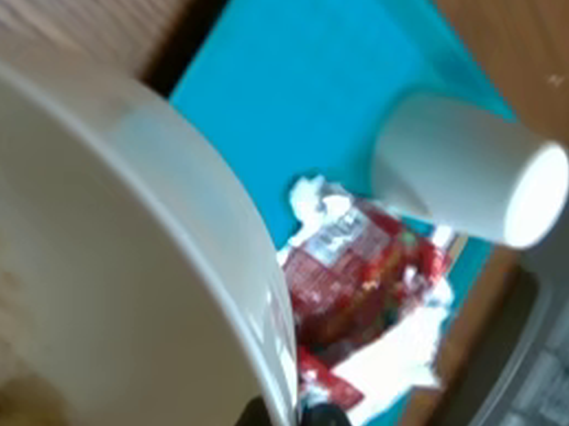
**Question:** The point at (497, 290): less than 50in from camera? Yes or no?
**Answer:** Yes

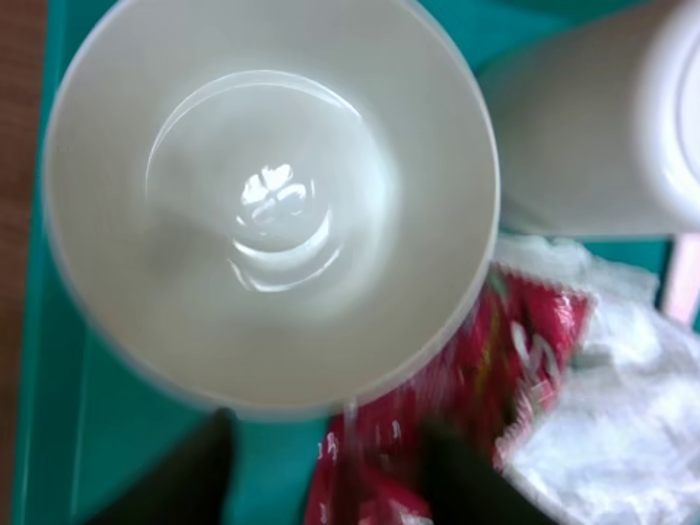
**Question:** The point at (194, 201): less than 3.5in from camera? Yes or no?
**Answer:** No

